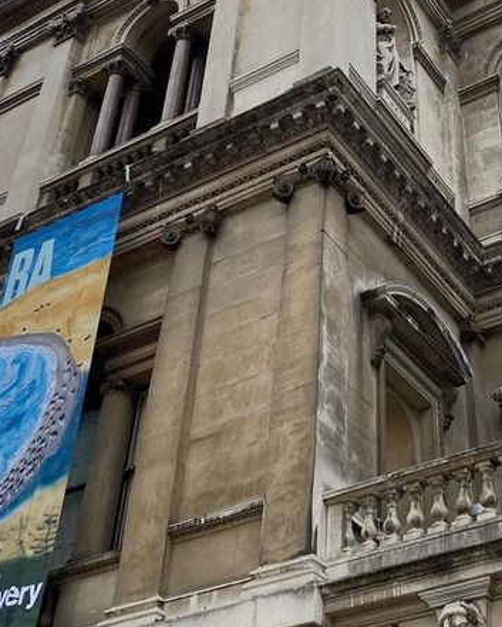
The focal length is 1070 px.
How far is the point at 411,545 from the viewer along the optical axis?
36.2 feet

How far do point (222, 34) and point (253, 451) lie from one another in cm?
866

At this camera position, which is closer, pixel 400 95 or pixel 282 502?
pixel 282 502

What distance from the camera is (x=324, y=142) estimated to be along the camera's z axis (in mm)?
14843

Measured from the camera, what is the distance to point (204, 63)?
20.3 meters

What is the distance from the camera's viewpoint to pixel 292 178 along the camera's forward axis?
14745 mm

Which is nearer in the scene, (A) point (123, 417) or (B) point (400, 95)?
(A) point (123, 417)

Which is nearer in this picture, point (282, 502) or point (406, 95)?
point (282, 502)

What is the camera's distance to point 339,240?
46.2 feet

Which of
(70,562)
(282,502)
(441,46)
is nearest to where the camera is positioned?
(282,502)

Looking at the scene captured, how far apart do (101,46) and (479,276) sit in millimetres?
9546

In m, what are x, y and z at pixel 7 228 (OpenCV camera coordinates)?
(-4.06, -1.45, 18.35)

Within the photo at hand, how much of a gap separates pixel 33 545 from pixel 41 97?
1116 centimetres

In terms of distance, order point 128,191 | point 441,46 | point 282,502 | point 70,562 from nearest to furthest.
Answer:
point 282,502
point 70,562
point 128,191
point 441,46

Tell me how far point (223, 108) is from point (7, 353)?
16.6 ft

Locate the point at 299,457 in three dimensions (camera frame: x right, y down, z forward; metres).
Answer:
(0.55, 1.58, 12.08)

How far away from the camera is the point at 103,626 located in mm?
12389

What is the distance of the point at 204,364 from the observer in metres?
14.0

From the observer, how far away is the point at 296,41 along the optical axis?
17.1 m

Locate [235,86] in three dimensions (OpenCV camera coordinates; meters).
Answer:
(-0.26, -3.72, 17.36)

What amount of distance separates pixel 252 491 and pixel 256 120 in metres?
5.79

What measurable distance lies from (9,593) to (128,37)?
12274mm

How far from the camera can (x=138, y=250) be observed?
1646 centimetres
